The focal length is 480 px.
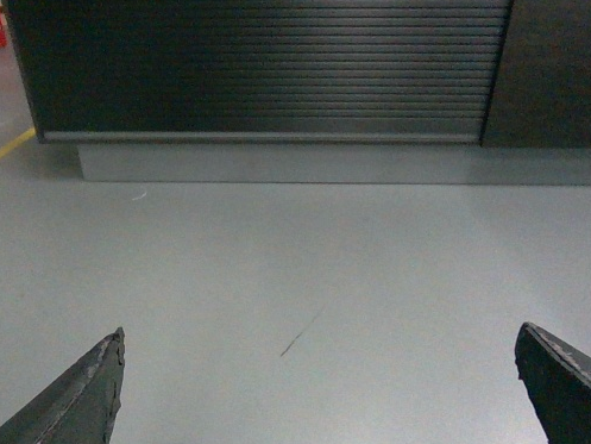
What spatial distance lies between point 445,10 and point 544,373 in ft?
4.35

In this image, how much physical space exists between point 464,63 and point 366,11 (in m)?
0.30

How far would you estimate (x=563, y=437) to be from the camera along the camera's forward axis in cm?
8.5

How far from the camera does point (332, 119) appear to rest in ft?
4.51

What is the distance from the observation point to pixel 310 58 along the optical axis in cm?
129.9

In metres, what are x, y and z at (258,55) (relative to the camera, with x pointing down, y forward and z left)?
(-0.448, 1.293, 0.100)

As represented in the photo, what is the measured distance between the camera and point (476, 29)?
4.150ft

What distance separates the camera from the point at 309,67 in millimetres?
1309

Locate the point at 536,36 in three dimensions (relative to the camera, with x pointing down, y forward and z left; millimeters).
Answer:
(-474, 1263, -615)

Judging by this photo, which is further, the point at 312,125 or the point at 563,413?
the point at 312,125

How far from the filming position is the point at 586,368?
0.275ft

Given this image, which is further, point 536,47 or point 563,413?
point 536,47

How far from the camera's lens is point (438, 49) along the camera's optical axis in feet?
4.23

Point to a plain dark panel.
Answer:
[577, 38]

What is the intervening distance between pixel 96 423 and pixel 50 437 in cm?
1.5

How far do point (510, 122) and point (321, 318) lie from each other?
2.681 feet

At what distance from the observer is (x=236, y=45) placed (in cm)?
128.4
